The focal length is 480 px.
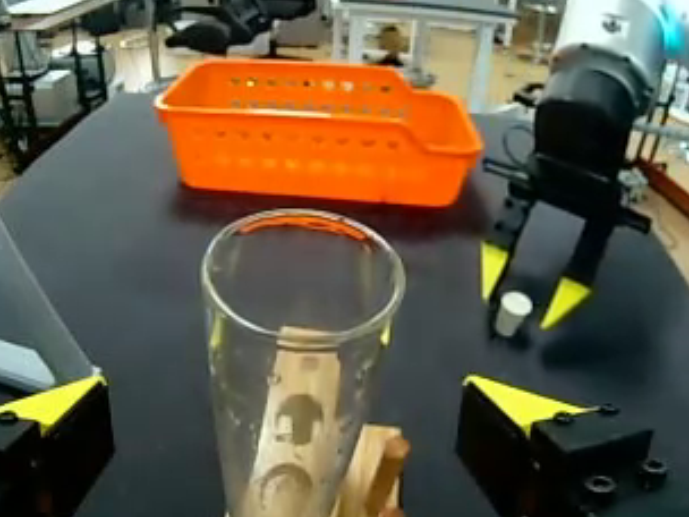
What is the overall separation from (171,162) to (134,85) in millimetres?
2764

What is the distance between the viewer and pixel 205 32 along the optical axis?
6.169ft

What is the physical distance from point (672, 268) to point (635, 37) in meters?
0.230

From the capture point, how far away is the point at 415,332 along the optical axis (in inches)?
12.78

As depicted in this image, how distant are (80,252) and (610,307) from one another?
438mm

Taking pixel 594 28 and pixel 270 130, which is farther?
pixel 270 130

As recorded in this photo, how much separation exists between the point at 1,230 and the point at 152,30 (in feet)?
8.269

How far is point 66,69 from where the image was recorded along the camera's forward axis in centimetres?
226.8

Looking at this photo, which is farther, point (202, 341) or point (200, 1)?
point (200, 1)

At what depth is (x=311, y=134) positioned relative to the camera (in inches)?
15.33

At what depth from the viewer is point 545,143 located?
31.1cm

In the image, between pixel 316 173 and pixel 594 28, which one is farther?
pixel 316 173

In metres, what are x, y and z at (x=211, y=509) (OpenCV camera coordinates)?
(-0.062, 0.129, 0.214)

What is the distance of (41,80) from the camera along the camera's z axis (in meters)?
2.050

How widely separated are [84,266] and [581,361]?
380 mm

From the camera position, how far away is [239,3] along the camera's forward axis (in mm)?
2143

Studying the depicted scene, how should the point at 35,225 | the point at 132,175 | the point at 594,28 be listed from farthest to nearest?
the point at 132,175, the point at 35,225, the point at 594,28

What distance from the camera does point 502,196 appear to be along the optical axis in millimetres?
475

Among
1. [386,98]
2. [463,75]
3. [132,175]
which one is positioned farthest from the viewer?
[463,75]

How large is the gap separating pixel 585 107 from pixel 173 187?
14.36 inches

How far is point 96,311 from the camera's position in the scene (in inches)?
12.09

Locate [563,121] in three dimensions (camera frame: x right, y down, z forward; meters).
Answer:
(0.143, -0.083, 0.278)

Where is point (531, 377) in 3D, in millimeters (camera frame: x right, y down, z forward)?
(125, 80, 297)
